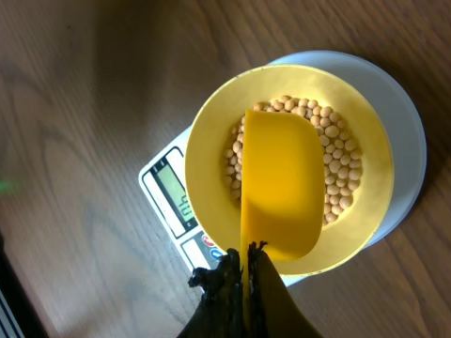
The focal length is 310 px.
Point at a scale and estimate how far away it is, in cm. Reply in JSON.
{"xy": [161, 177], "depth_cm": 27.5}
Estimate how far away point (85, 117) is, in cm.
32.4
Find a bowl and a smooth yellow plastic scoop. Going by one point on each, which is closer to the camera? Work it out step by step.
Bowl: at (268, 83), depth ≈ 18.2 cm
Smooth yellow plastic scoop: at (282, 160), depth ≈ 11.3 cm
Depths: 11.3 < 18.2
Closer to the camera: smooth yellow plastic scoop
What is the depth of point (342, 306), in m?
0.244
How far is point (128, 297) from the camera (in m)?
0.324
